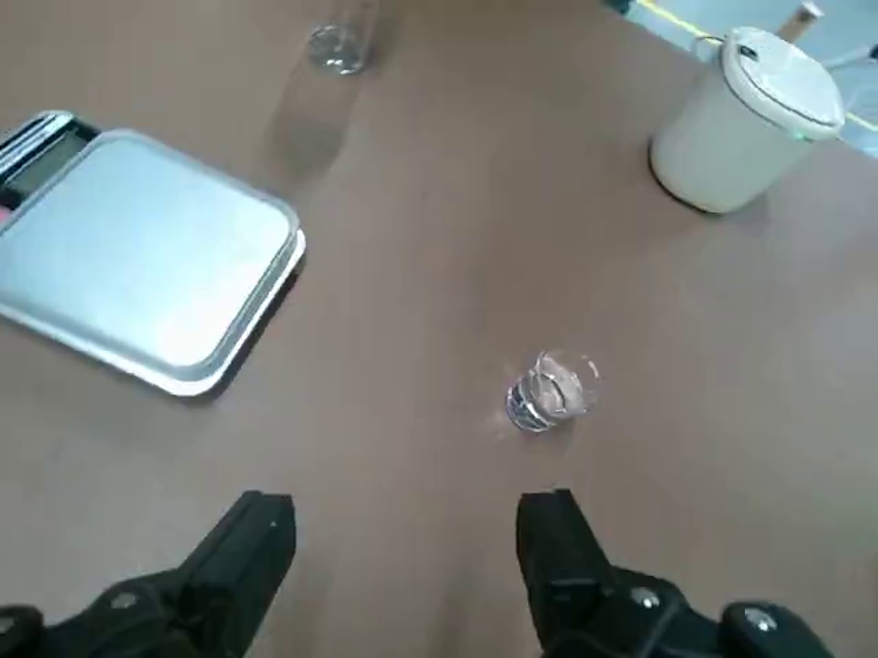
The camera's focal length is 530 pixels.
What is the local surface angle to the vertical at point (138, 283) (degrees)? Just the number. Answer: 87
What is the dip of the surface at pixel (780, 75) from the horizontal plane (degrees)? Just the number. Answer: 1
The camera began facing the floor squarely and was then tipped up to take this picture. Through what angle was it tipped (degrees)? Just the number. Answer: 33
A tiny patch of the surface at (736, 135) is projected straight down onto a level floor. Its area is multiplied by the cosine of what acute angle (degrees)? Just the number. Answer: 84
